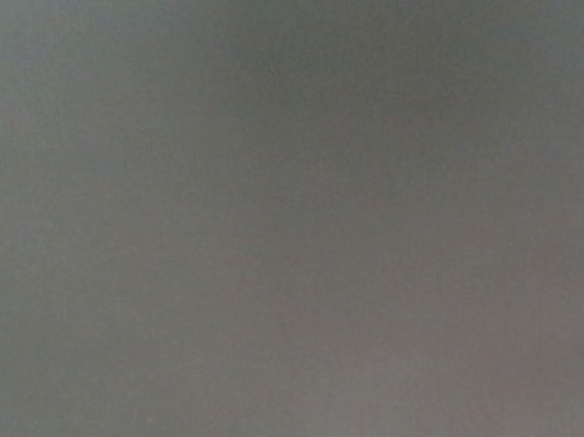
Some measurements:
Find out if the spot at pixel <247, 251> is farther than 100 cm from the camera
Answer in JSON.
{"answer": false}
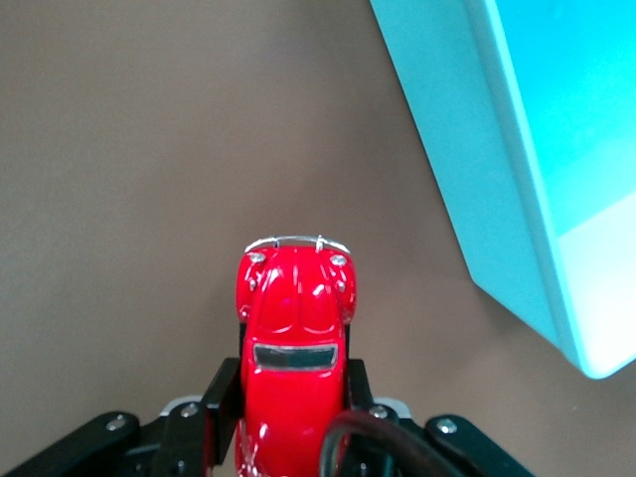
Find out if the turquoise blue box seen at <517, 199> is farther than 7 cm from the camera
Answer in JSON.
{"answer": true}
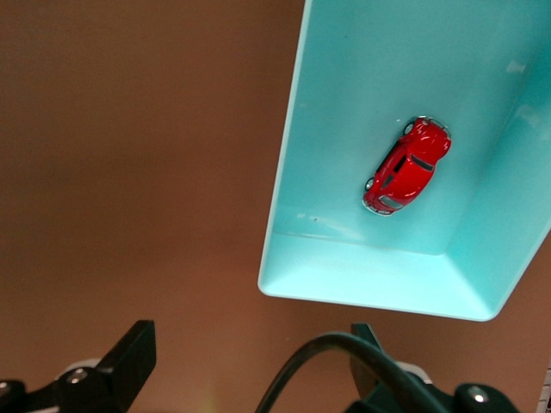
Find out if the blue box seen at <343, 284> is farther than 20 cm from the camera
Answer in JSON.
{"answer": true}
